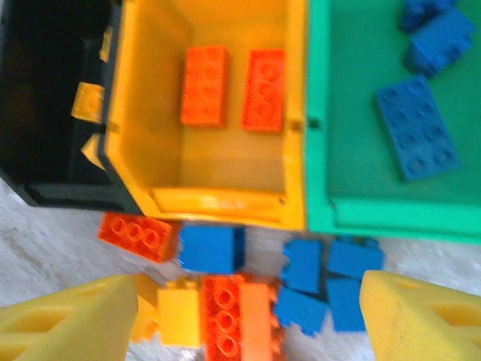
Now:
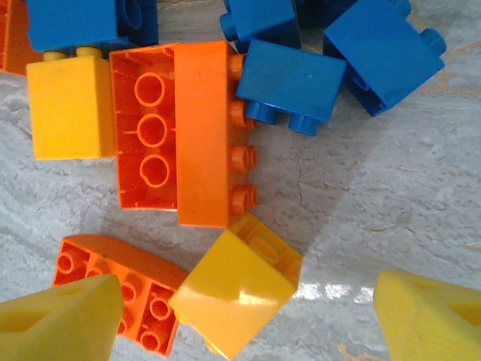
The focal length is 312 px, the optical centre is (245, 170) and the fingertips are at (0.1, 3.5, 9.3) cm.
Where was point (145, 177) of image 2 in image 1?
[221, 349]
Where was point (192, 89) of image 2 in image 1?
[249, 306]
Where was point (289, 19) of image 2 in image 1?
[314, 288]
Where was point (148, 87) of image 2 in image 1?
[224, 297]
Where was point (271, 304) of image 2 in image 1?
out of view
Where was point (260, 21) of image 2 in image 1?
[299, 285]
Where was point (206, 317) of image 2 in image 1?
out of view
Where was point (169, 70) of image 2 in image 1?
[235, 289]
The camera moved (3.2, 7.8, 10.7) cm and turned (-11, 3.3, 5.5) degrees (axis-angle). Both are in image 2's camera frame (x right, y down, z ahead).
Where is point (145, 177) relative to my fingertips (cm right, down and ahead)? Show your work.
Match in image 1: (221, 349)
Lens distortion: small
Corrected for the turn = (221, 349) rotated by (11, -3.3, -5.5) degrees = (219, 279)
Parallax in y = 279 - 177 = 102 px
Pixels from centre = 279 - 170 = 109 px
Depth = (focal length * move down - pixels from centre * move ahead) / parallax = (312 * 7.8 - 109 * 10.7) / 102 = (2433.6 - 1166.3) / 102 = 1267.3 / 102 = 12.4 cm
Right of the camera = (x - centre x) * depth / focal length = (145 - 245) * 12.4 / 312 = -4.0 cm
Down from the camera = (y - centre y) * depth / focal length = (177 - 170) * 12.4 / 312 = 0.3 cm
From the fingertips = (right, down, depth) - fingertips = (-4.0, 0.3, 12.4) - (0.1, 3.5, 9.3) = (-4.1, -3.2, 3.1) cm
Would the fingertips close on that exact spot? no
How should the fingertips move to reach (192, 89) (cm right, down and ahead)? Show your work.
Match in image 1: (249, 306)
Lens distortion: small
Corrected for the turn = (249, 306) rotated by (11, -3.3, -5.5) degrees = (241, 239)
Parallax in y = 239 - 89 = 150 px
Pixels from centre = 239 - 170 = 69 px
Depth = (focal length * move down - pixels from centre * move ahead) / parallax = (312 * 7.8 - 69 * 10.7) / 150 = (2433.6 - 738.3) / 150 = 1695.3 / 150 = 11.3 cm
Right of the camera = (x - centre x) * depth / focal length = (192 - 245) * 11.3 / 312 = -1.9 cm
Down from the camera = (y - centre y) * depth / focal length = (89 - 170) * 11.3 / 312 = -2.9 cm
From the fingertips = (right, down, depth) - fingertips = (-1.9, -2.9, 11.3) - (0.1, 3.5, 9.3) = (-2.0, -6.4, 2.0) cm
Would the fingertips close on that exact spot? no
